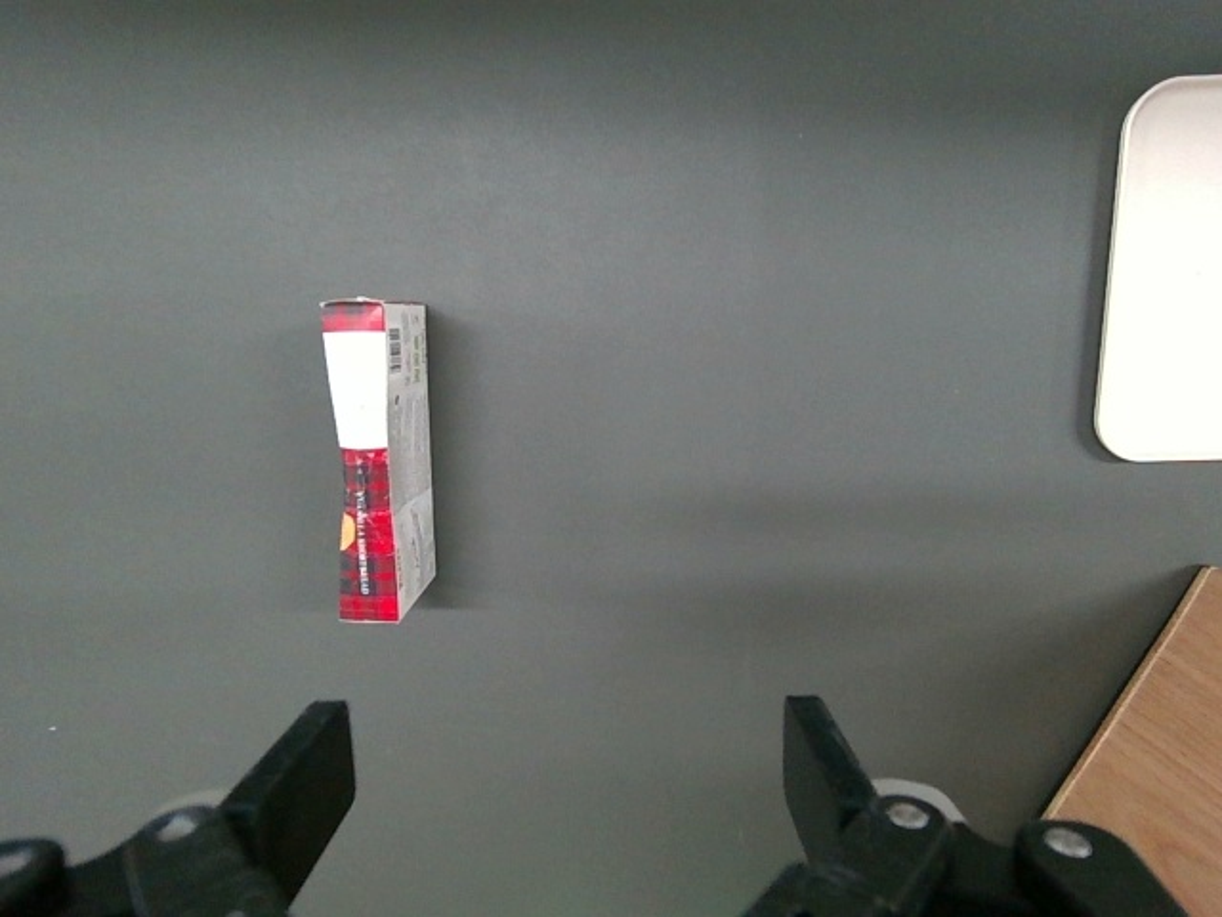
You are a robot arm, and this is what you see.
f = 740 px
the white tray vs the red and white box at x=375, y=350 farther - the white tray
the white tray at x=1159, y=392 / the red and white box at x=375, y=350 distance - 0.56m
